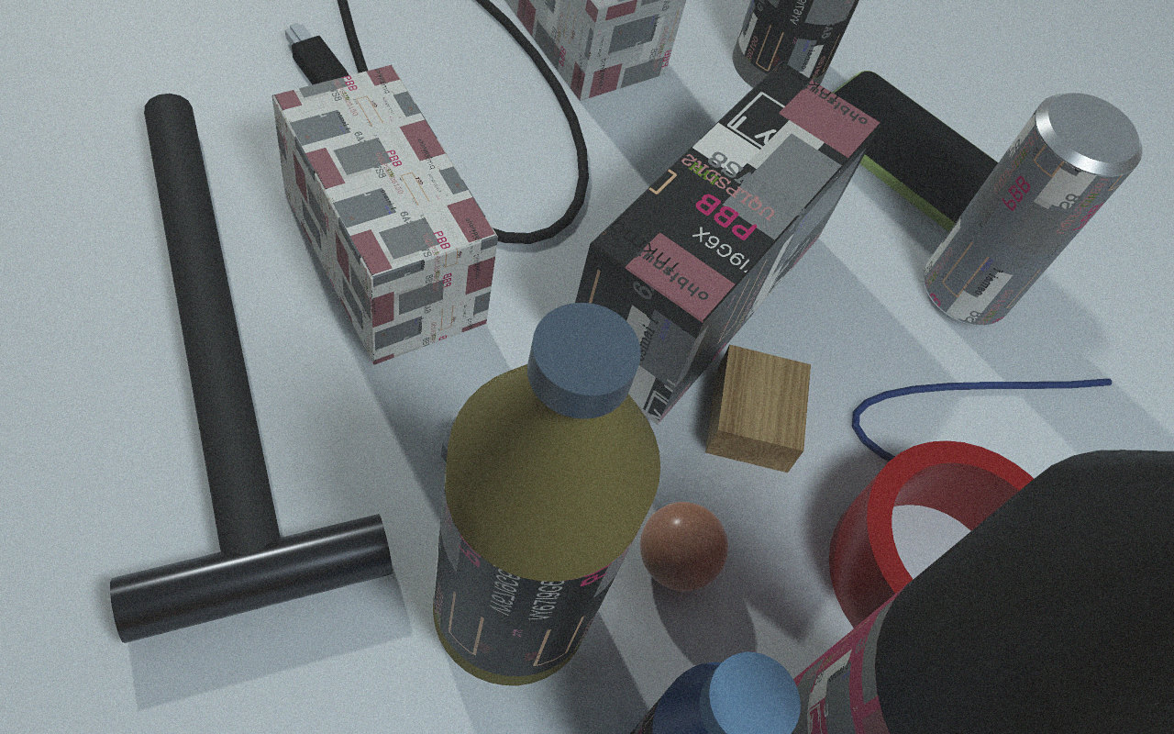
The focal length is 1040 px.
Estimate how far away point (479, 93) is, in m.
0.63
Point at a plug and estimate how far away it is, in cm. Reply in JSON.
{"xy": [314, 55], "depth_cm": 60.7}
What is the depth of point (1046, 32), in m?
0.75
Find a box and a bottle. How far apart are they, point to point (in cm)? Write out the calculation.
Box: pixel (724, 228), depth ≈ 47.7 cm
Bottle: pixel (543, 498), depth ≈ 31.0 cm
Difference in the image plane ≈ 12.7 cm
Depth difference = 47.7 - 31.0 = 16.7 cm
Straight-line distance = √(difference in the image plane² + depth difference²) = √(12.7² + 16.7²) = 21.0 cm
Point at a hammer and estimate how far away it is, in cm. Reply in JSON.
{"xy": [226, 434], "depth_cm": 46.0}
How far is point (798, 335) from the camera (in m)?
0.57
